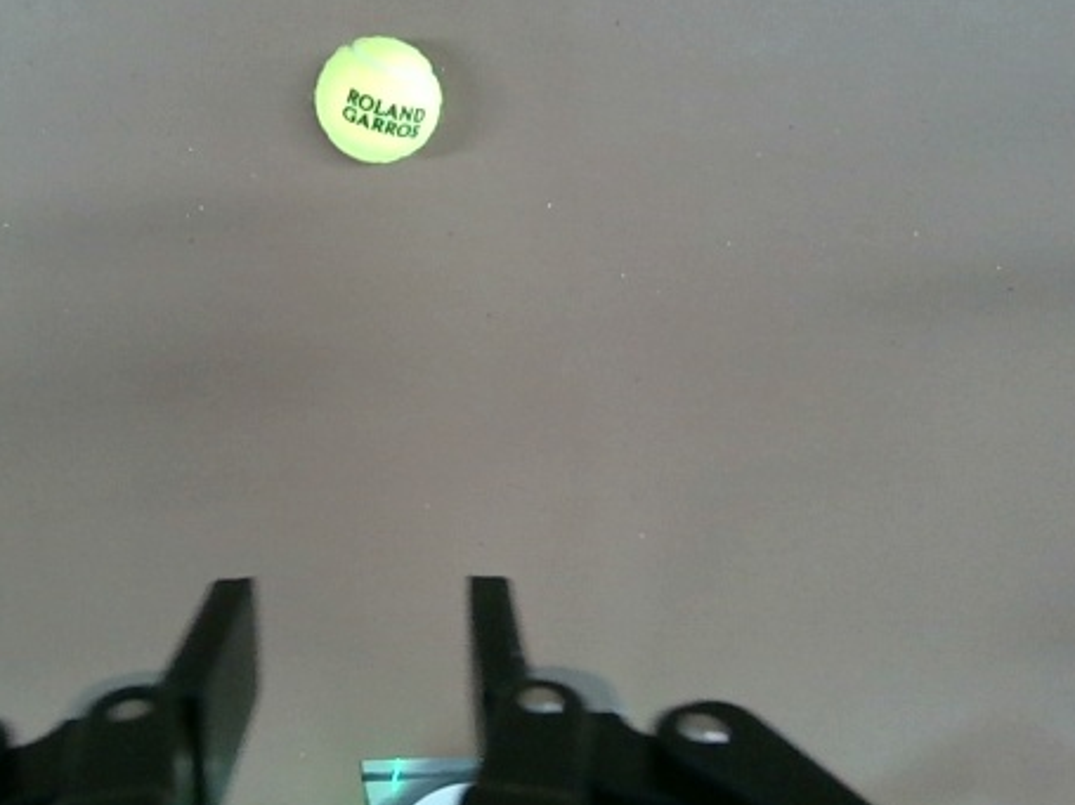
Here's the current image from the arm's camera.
To grasp the ball near 376,100, the gripper must open about 7 cm.
